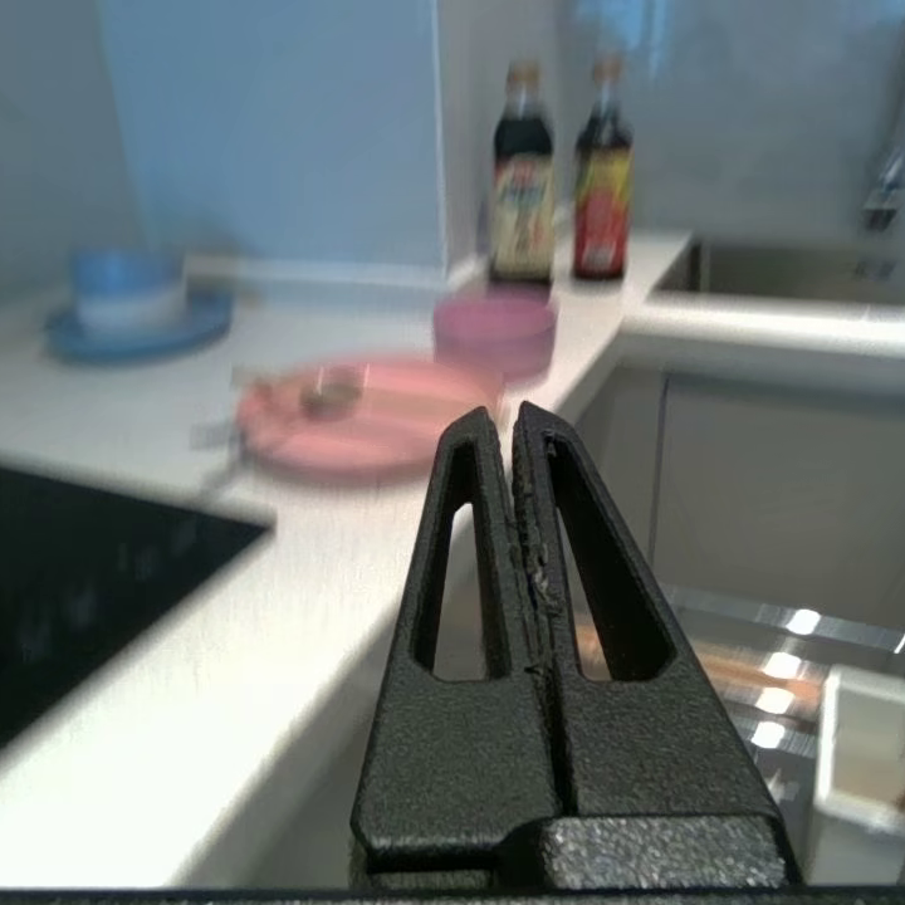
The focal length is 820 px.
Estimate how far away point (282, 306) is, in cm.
94.9
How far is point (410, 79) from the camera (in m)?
0.775
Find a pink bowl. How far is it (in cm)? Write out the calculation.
Position in the image: (480, 341)
Endpoints: (435, 338), (554, 338)
Apparent span = 554 - 435 = 119 px
Real span: about 10.1 cm
Distance from the camera = focal length * real span / apparent span = 820 * 10.1 / 119 = 69.6 cm
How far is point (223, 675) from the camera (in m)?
0.391
